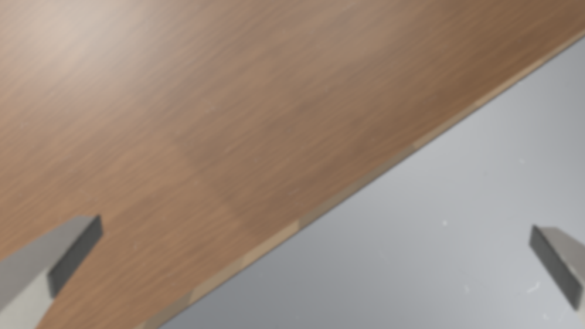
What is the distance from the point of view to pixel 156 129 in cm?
113.5

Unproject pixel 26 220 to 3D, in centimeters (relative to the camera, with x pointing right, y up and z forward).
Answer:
(-59.8, -12.5, 122.8)

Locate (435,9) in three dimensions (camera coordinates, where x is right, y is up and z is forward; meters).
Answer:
(0.281, 0.305, 1.015)

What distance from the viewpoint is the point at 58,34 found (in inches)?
42.33

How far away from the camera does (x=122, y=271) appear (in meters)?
1.263

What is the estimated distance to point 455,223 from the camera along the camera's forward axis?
22.2 centimetres

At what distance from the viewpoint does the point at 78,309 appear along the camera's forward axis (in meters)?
1.306

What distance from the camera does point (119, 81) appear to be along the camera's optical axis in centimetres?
110.2

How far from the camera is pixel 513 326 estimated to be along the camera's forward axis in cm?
23.8

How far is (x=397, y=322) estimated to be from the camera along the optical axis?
0.790ft

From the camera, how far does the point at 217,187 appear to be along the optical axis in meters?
1.175

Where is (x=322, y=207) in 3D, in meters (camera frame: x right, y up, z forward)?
(0.014, -0.020, 0.248)
